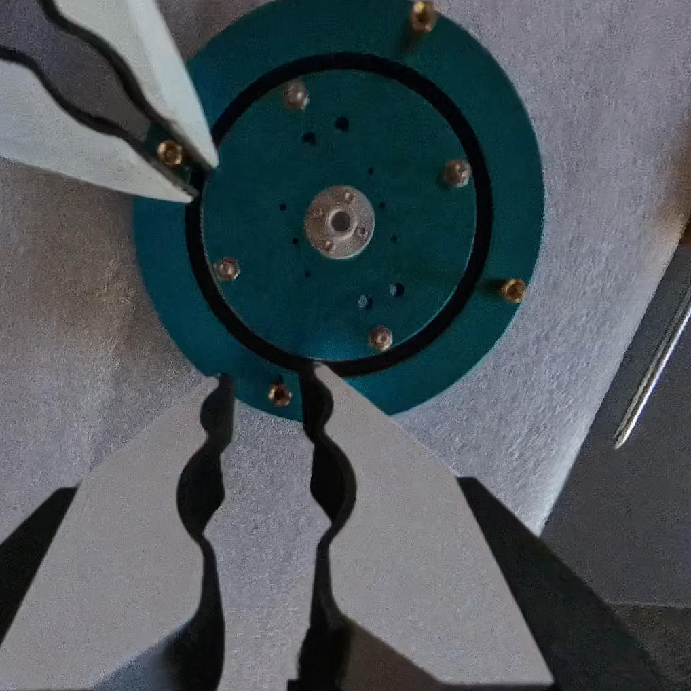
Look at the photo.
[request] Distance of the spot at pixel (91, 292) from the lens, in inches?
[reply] Close to 7.1in.
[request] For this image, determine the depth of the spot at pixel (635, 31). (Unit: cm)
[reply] 20.3cm.
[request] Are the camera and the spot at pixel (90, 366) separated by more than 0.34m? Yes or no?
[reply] no
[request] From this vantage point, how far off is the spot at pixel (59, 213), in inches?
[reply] Looks like 7.0in.
